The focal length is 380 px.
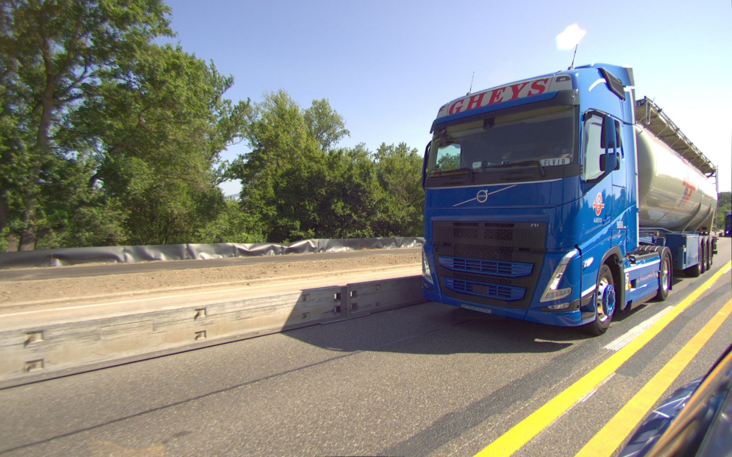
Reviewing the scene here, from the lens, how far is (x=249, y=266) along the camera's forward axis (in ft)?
35.4

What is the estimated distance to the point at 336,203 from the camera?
1807 cm

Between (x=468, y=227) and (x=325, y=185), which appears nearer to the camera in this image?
(x=468, y=227)

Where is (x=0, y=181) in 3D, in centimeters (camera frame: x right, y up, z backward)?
(-1029, 116, -1080)

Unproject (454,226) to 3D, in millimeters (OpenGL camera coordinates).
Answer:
(1445, -31, -5839)

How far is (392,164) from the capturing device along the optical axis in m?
29.8

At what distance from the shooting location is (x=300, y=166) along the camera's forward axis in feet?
59.9

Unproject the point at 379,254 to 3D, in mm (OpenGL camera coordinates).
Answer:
(698, -1135, -14525)

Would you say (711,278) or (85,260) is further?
(85,260)

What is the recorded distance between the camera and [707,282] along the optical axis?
9.91 metres

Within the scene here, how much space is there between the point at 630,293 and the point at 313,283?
6.49 m

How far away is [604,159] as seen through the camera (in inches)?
183

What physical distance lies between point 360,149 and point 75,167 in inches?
2688

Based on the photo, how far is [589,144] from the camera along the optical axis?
4.92m

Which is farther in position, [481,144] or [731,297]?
[731,297]

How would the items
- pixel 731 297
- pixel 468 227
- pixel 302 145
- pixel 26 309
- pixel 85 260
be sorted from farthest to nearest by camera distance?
pixel 302 145, pixel 85 260, pixel 731 297, pixel 26 309, pixel 468 227

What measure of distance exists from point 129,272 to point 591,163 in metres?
9.66

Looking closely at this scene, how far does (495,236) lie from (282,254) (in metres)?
10.4

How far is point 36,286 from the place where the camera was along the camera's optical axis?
7.63 metres

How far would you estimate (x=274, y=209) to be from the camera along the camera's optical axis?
17.9 meters

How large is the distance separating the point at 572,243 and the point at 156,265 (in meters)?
10.2

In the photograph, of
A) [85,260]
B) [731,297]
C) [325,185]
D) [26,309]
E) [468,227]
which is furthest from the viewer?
[325,185]

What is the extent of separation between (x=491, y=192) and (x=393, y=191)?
1802 cm
